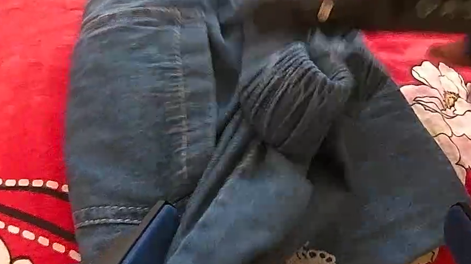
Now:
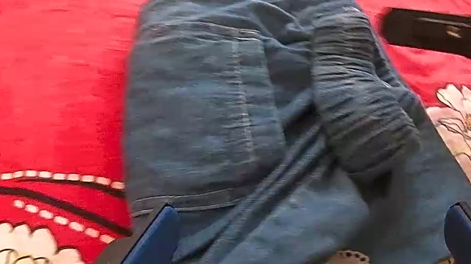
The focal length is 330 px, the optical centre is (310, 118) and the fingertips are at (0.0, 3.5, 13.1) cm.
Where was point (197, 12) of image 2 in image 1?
out of view
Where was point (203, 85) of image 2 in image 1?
[143, 80]
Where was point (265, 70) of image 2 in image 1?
[207, 57]
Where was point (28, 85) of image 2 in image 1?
out of view
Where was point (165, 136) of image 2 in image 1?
[104, 138]
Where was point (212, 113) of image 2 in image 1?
[150, 113]
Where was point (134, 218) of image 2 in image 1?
[78, 228]
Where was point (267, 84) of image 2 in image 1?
[209, 74]
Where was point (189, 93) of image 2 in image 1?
[128, 89]
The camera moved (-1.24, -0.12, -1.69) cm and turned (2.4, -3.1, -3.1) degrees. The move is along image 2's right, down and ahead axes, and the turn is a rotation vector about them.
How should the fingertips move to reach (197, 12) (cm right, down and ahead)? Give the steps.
In image 1: out of view, so can't triangulate
Depth ≈ 17.6 cm
Right of the camera ≈ -6.5 cm
Down from the camera ≈ -6.2 cm
Offset = (right, down, depth) - fingertips = (-6.5, -6.2, 17.6) - (0.0, 3.5, 13.1) = (-6.5, -9.7, 4.5) cm
Between the fingers? no
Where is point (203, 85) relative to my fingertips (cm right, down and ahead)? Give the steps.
In image 1: (143, 80)
Lens distortion: too large to triangulate
Depth ≈ 14.4 cm
Right of the camera = (x - centre x) · depth / focal length = (203 - 310) · 14.4 / 330 = -4.7 cm
Down from the camera = (y - centre y) · depth / focal length = (85 - 118) · 14.4 / 330 = -1.4 cm
Offset = (right, down, depth) - fingertips = (-4.7, -1.4, 14.4) - (0.0, 3.5, 13.1) = (-4.7, -4.9, 1.3) cm
Between the fingers? no
